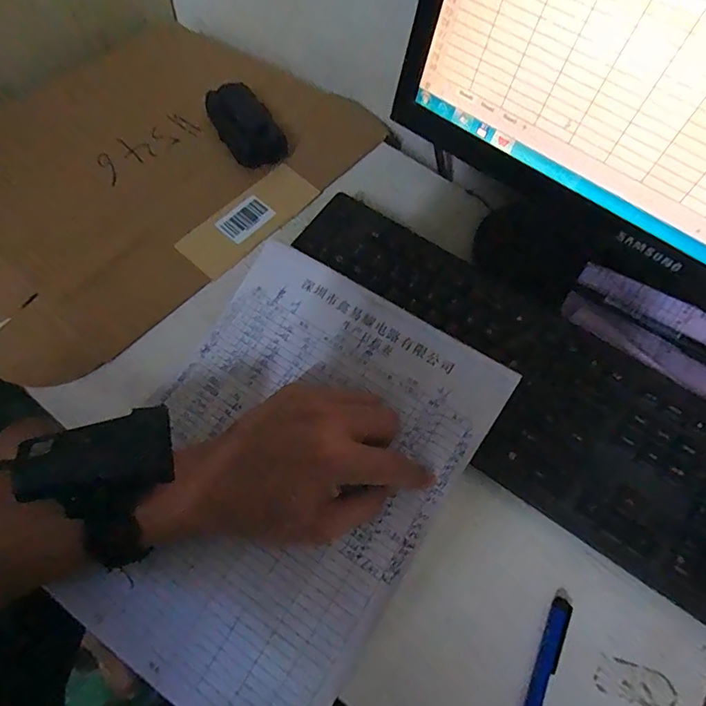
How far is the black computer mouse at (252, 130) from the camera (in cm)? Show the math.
Edge pixels: (218, 87), (272, 166)
Real size ≈ 9.5 cm
Apparent size = √((272 − 218)² + (166 − 87)²) = 96 px
Focal length ≈ 490 px
Depth = focal length × real size ÷ apparent size = 490 × 9.5 ÷ 96 = 48.5 cm
